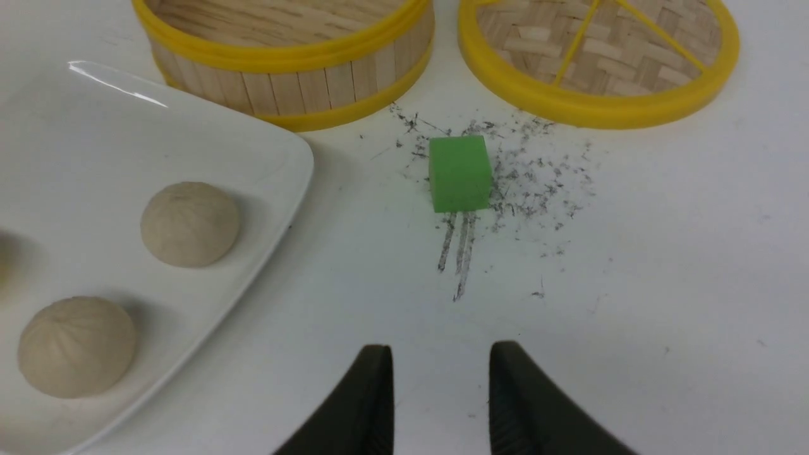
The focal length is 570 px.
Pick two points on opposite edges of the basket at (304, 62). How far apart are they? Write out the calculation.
True size ~ 19.6 cm
Opposite edges: (157, 65), (426, 65)
Size in the image = 426 - 157 = 269 px
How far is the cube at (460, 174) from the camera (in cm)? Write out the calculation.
True size ~ 4.7 cm
Opposite edges: (458, 137), (463, 211)
Size in the image = sqrt((463 - 458)**2 + (211 - 137)**2) = 74 px
Distance from the camera = focal length * true size / size in the image = 570 * 4.7 / 74 = 36.2 cm
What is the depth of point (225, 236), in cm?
32.7
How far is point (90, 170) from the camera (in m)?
0.382
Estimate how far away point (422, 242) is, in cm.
35.4
